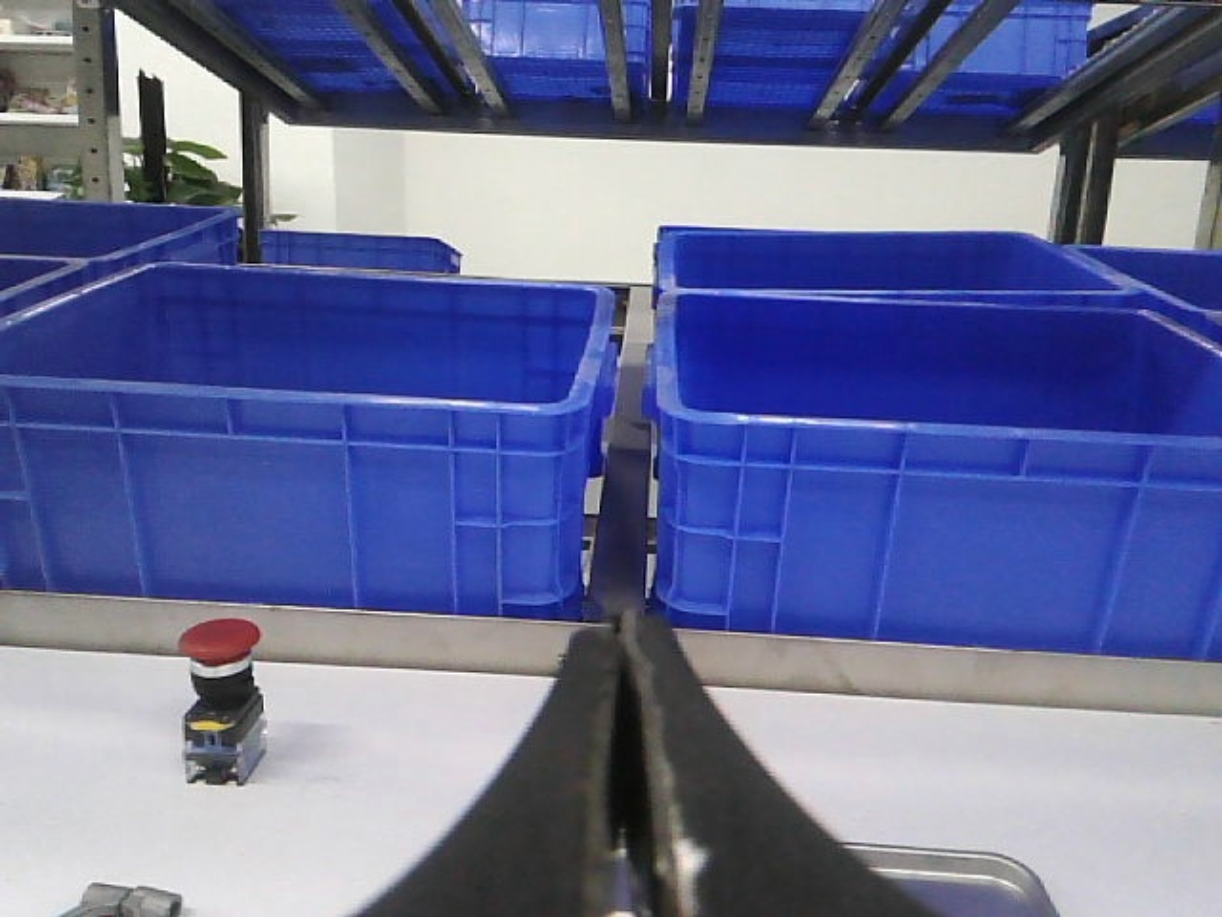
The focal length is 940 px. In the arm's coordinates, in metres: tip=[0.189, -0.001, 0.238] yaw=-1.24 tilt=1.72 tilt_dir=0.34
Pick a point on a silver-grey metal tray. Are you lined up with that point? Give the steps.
Silver-grey metal tray: pixel (957, 883)
Going straight down, the gripper lands: below the image
Offset right in the image ≈ 0.149 m
Offset up in the image ≈ 0.266 m
Image right, in the arm's axes = (cos(yaw), sin(yaw)) = (cos(-1.24), sin(-1.24)) = (0.325, -0.946)
Image up, in the arm's axes = (-sin(yaw), cos(yaw)) = (0.946, 0.325)
Move = offset right × image right + offset up × image up = 0.149 × (0.325, -0.946) + 0.266 × (0.946, 0.325) = (0.300, -0.055) m
Target = tip + move = (0.189, -0.001) + (0.300, -0.055) = (0.489, -0.056) m
Distance to move = √(0.300² + (-0.055)²) = 0.305 m
Lined up (within 0.02 m)? 0.305 ≥ 0.02, so no
